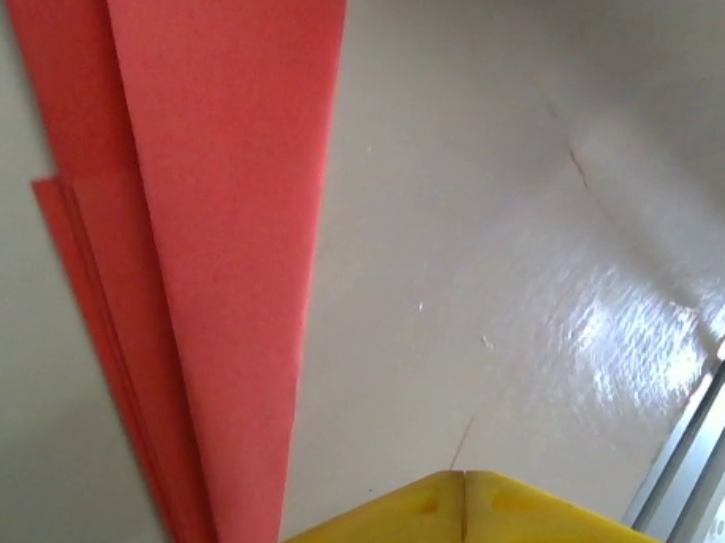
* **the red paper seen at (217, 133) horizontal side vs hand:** left
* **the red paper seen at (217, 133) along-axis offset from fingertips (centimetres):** 3.4
